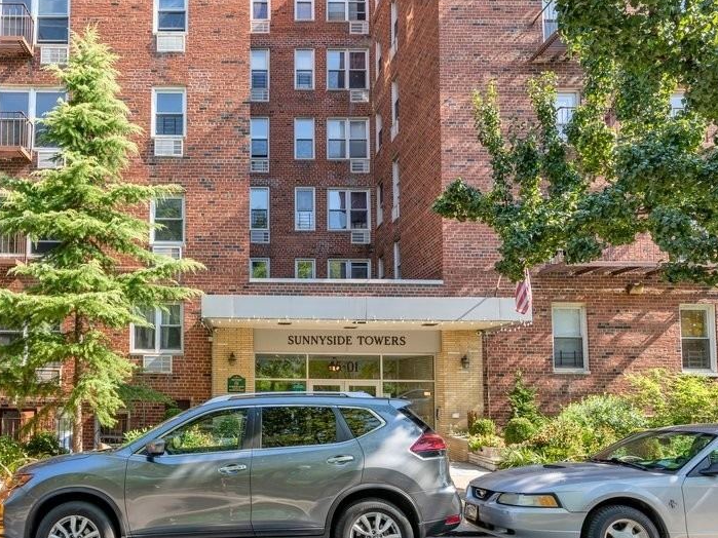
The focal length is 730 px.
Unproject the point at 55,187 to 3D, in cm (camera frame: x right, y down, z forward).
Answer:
(-538, -146, 1235)

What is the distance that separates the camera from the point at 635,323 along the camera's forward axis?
1849cm

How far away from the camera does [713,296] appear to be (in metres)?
18.8

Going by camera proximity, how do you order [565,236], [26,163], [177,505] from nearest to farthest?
[177,505], [565,236], [26,163]

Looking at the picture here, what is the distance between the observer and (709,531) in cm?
729

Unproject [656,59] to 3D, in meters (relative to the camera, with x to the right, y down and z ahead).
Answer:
(3.13, -2.24, 8.27)

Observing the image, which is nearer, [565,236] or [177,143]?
[565,236]

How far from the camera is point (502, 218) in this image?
11914mm

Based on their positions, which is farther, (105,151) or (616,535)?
(105,151)

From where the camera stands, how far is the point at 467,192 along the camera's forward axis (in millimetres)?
12245

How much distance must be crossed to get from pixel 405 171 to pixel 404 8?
5.08m

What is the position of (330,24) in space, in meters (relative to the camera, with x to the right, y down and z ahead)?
(-1.15, -9.31, 27.79)

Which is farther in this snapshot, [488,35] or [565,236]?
[488,35]

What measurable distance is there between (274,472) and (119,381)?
23.2 feet

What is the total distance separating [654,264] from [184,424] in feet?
46.1

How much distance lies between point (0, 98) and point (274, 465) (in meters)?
15.3

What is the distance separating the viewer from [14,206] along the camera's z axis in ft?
39.2

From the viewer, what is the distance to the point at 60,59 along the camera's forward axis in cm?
1786

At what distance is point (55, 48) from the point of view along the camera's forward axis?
17.9 metres

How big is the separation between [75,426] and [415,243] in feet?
36.8

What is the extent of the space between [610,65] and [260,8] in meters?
19.2

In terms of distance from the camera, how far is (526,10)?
1899 centimetres

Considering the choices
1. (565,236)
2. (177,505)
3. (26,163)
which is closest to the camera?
(177,505)
